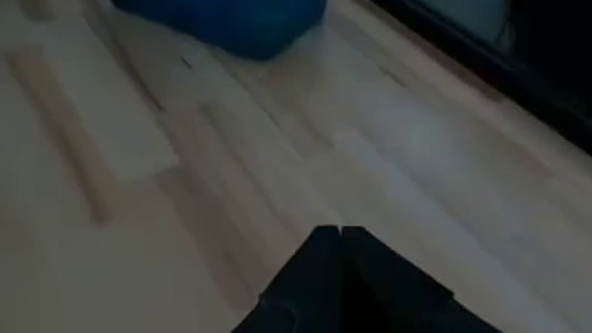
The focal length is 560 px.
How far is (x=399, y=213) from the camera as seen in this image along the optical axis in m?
0.334

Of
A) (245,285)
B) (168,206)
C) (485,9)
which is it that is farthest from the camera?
(485,9)

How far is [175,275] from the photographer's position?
28.6 cm

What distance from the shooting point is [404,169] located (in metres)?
0.363

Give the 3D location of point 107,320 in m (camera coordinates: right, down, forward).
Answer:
(-0.089, 0.072, 0.263)

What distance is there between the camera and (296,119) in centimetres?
38.9

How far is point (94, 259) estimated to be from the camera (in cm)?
28.8

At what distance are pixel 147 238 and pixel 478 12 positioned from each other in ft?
7.799

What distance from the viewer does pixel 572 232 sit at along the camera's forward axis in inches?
13.25

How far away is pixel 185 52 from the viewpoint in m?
0.437

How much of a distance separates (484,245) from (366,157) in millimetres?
92

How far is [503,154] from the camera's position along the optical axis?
38.5 centimetres

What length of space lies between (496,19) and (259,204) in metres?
2.301

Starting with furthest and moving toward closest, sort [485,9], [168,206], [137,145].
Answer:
[485,9]
[137,145]
[168,206]

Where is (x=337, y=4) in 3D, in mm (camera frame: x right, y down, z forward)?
(39, -152, 523)

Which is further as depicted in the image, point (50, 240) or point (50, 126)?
point (50, 126)

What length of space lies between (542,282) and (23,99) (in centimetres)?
34.4

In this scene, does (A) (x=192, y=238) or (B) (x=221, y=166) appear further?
(B) (x=221, y=166)

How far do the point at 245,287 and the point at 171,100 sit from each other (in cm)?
16.2

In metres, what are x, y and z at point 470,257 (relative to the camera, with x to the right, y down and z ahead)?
(0.097, 0.051, 0.314)

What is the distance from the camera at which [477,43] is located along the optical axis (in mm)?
459

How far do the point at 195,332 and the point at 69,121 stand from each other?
178 mm

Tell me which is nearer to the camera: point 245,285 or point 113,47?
point 245,285
